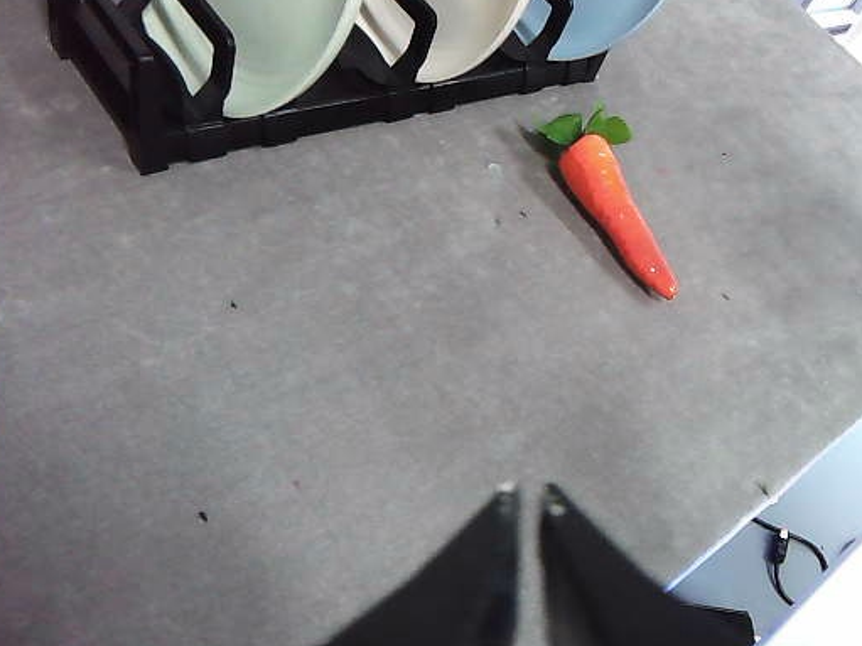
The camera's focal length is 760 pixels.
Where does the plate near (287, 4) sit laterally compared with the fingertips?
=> Left: 14.3 cm
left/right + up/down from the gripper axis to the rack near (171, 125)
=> Left: 20.6 cm; up: 4.1 cm
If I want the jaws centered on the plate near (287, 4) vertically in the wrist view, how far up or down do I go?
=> Up: 10.7 cm
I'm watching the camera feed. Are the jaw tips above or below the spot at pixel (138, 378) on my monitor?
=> Below
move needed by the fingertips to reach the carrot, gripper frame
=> Right: 4.4 cm; up: 0.5 cm; forward: 44.6 cm
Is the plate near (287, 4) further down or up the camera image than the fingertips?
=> Up
